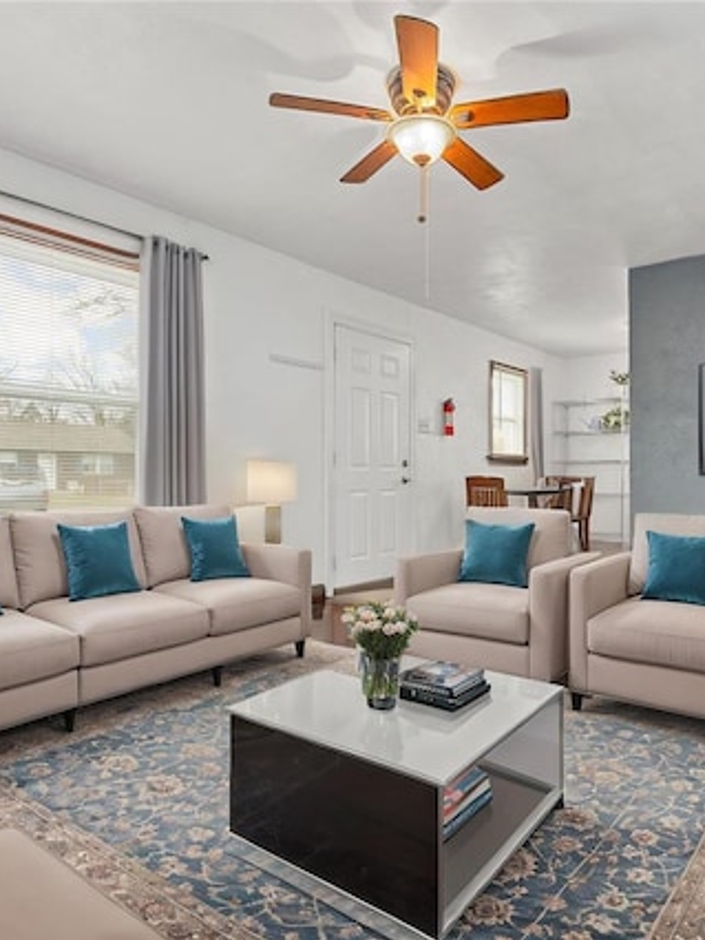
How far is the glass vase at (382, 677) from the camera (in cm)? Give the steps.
Opposite edges: (379, 656), (379, 710)
Actual size ≈ 16.7 cm
Apparent size = 710 − 656 = 54 px
Focal length ≈ 670 px
Depth = focal length × actual size ÷ apparent size = 670 × 16.7 ÷ 54 = 207.2 cm
